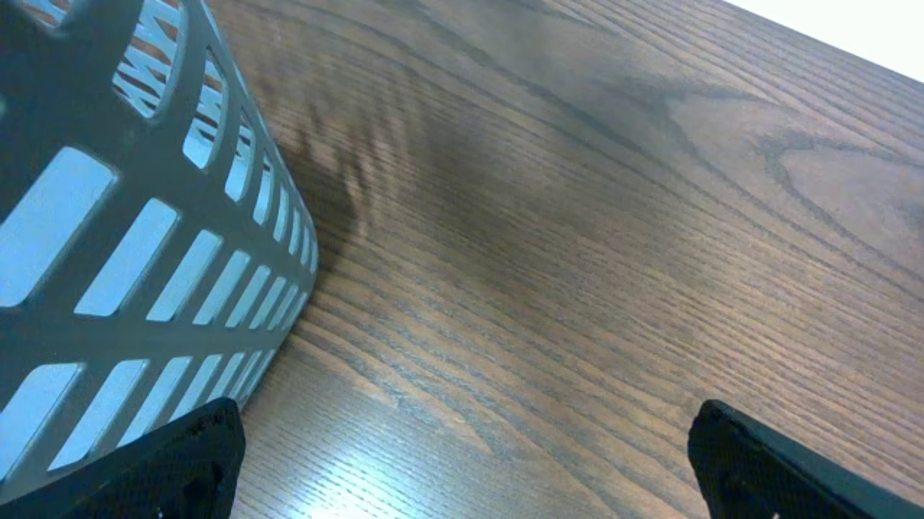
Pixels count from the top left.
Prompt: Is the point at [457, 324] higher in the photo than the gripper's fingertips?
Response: Yes.

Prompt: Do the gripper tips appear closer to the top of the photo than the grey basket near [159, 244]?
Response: No.

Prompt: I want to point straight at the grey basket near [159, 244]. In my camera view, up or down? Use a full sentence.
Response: To line up on the grey basket, the camera view shows the gripper should go up.

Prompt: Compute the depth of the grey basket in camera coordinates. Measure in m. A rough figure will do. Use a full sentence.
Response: The grey basket appears at a camera distance of 0.10 metres.

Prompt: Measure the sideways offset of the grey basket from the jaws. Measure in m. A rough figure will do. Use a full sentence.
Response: In the left-right direction, the grey basket is displaced from the claw by 0.06 metres left.

